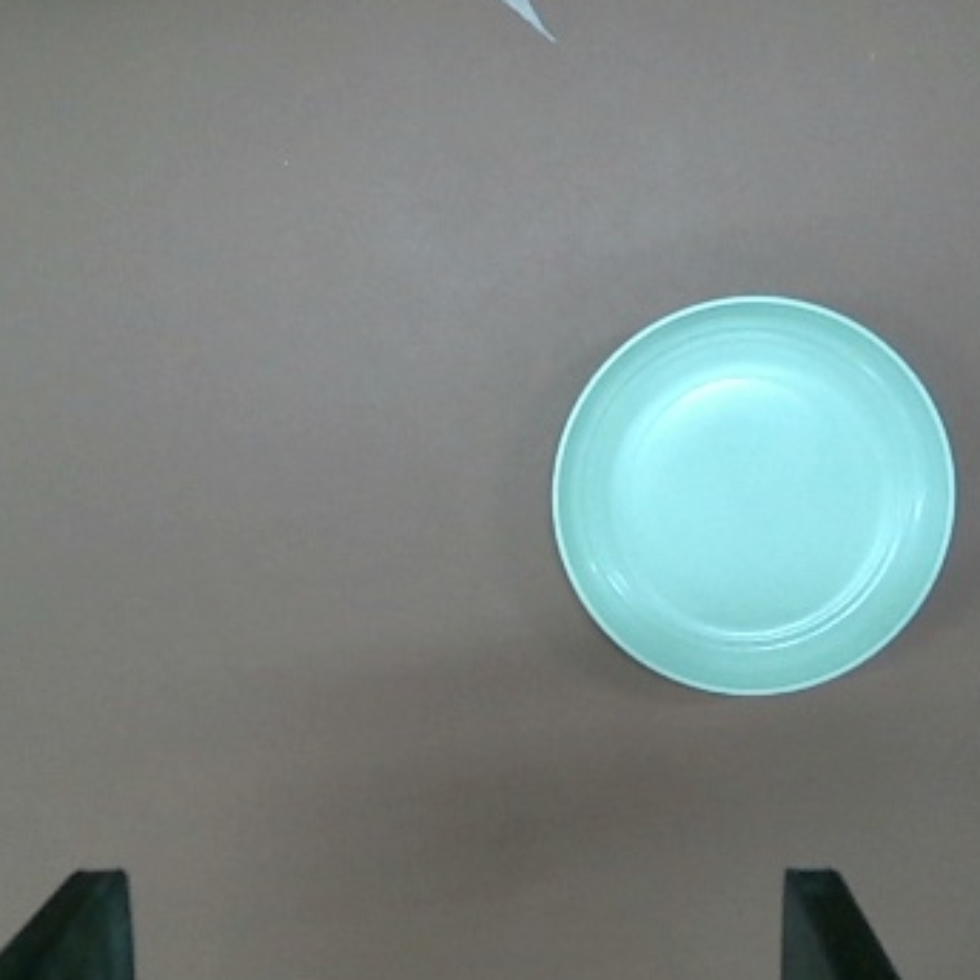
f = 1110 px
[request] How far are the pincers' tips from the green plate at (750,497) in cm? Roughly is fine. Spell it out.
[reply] forty-two centimetres
